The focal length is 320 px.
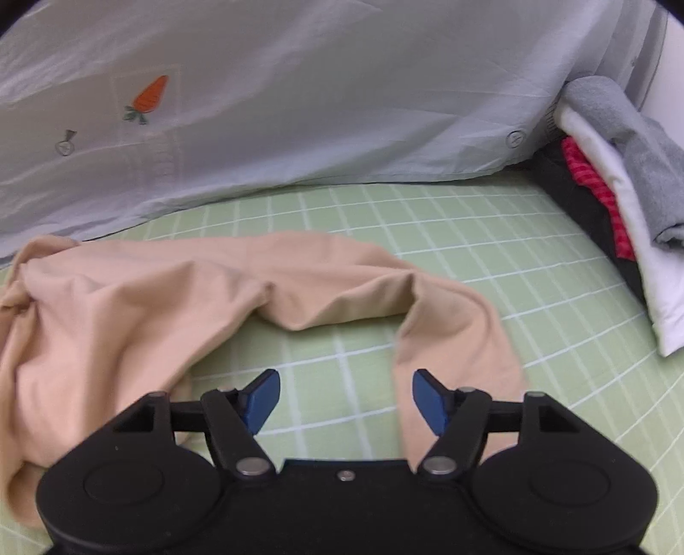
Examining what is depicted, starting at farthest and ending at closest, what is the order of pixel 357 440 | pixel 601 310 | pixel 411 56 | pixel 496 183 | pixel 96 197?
1. pixel 496 183
2. pixel 96 197
3. pixel 411 56
4. pixel 601 310
5. pixel 357 440

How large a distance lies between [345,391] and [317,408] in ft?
0.070

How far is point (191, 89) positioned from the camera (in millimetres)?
262

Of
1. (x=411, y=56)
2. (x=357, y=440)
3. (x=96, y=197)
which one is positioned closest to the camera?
(x=357, y=440)

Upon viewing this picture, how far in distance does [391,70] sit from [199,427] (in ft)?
1.218

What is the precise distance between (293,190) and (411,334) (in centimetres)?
25.7

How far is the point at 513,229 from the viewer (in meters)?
0.337

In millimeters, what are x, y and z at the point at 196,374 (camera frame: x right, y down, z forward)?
(-104, 53, 194)

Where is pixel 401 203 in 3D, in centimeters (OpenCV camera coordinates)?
(6.2, -11.1, 36.2)

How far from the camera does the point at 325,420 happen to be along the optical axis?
0.612ft

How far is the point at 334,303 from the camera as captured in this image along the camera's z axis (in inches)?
8.60

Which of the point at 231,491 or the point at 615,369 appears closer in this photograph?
the point at 231,491

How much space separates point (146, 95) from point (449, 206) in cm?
38.2

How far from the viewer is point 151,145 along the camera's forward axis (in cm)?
30.0

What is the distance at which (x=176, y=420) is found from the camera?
0.258 feet

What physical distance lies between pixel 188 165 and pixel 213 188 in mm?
46

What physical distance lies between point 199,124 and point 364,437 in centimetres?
35.7

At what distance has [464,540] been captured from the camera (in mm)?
37

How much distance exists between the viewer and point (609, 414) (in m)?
0.177

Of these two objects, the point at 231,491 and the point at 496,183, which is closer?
the point at 231,491

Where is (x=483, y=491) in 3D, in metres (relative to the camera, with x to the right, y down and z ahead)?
(0.025, 0.036, 0.046)

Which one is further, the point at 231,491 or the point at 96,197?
the point at 96,197

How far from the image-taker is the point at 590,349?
22.1 centimetres
